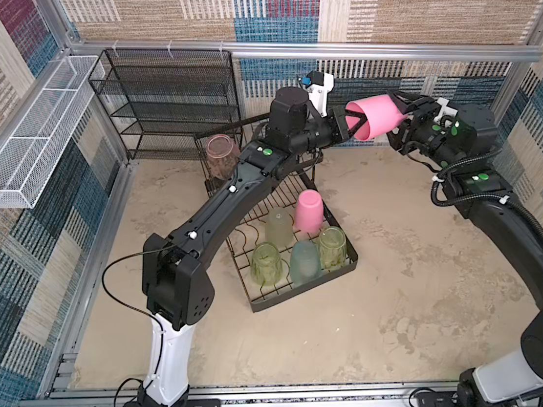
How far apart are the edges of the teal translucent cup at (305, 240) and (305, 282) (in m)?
0.11
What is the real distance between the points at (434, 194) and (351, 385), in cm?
47.5
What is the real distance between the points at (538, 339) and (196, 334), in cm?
67.4
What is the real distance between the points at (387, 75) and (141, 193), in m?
0.82
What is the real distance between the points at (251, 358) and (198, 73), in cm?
75.4
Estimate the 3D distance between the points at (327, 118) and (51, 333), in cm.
81.7
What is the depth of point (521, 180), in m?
1.06
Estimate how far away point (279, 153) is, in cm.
62.0
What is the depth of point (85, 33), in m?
0.94
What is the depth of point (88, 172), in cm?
106.5
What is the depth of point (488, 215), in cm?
56.0
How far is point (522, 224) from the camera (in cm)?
52.4
